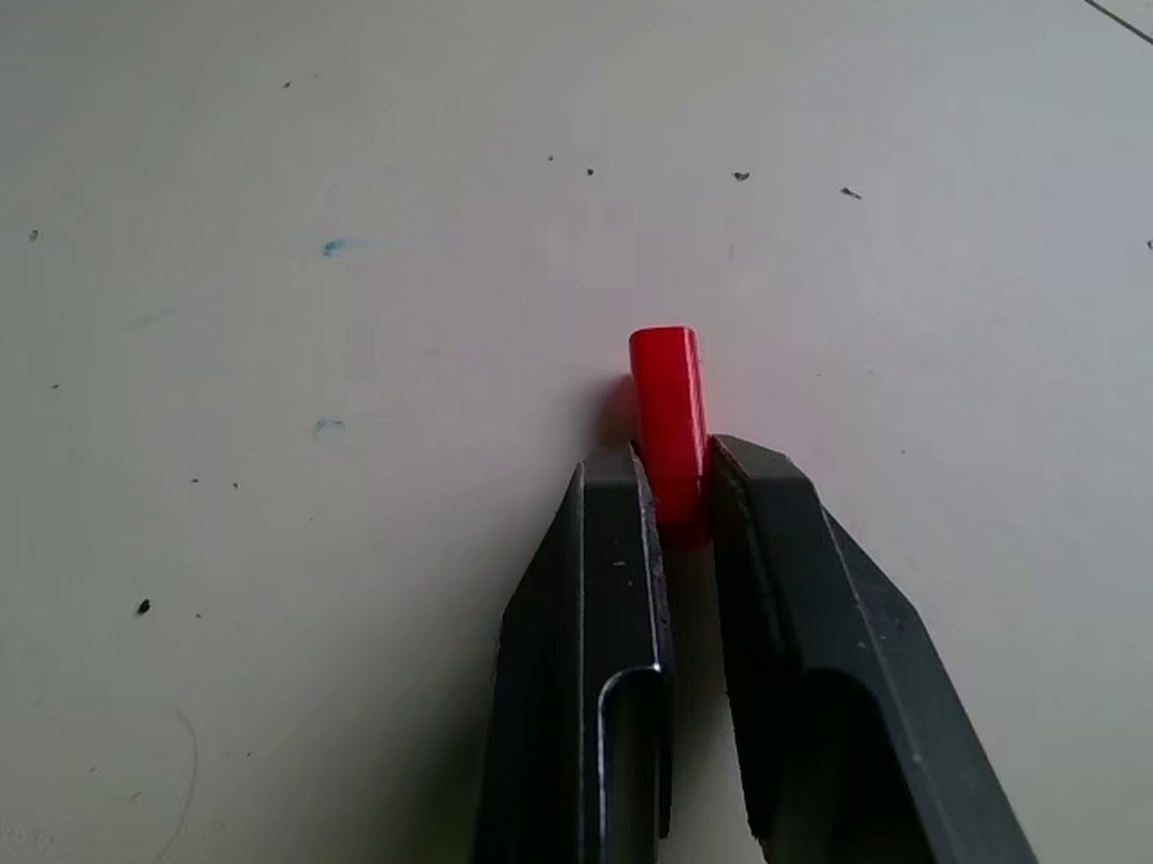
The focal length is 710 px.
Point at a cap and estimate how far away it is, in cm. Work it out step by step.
Location: (667, 420)
Opposite edges: (663, 326), (681, 546)
Span in the image = sqrt((681 - 663)^2 + (546 - 326)^2) = 221 px
Real span ≈ 3.1 cm
Depth = focal length * real span / span in the image = 710 * 3.1 / 221 = 10.0 cm
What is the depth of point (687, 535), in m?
0.10
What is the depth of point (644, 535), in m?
0.07
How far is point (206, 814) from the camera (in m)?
0.09
